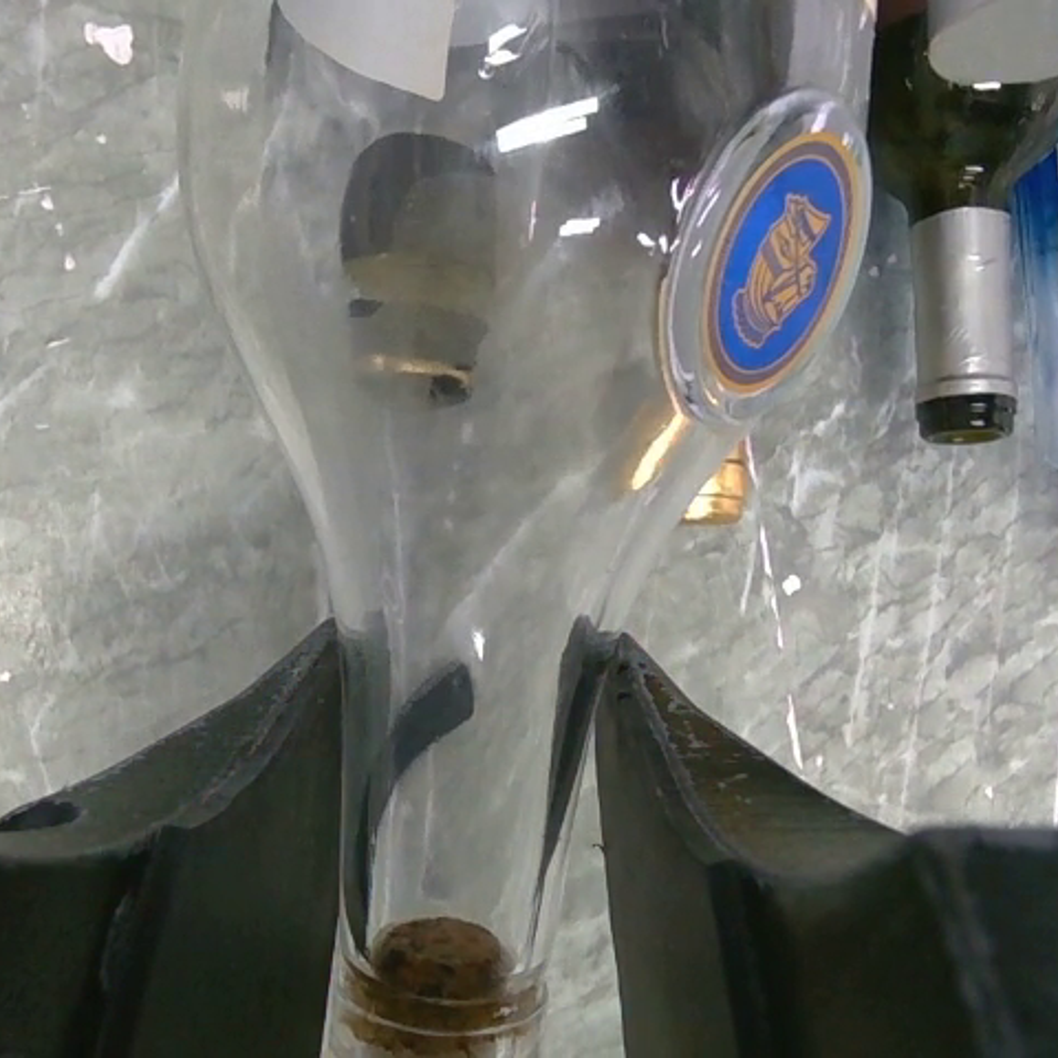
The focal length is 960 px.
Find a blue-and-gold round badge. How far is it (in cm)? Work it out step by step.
Location: (790, 236)
Edge pixels: (735, 390), (828, 131)
Apparent span = √((828 − 735)² + (390 − 131)²) = 275 px
Physical span ≈ 3.0 cm
Depth = focal length × physical span / apparent span = 960 × 3.0 / 275 = 10.5 cm
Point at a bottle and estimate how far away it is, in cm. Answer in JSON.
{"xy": [957, 137], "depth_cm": 28.5}
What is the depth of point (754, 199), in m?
0.10
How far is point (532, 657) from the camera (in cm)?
11.3
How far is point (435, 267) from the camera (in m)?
0.10
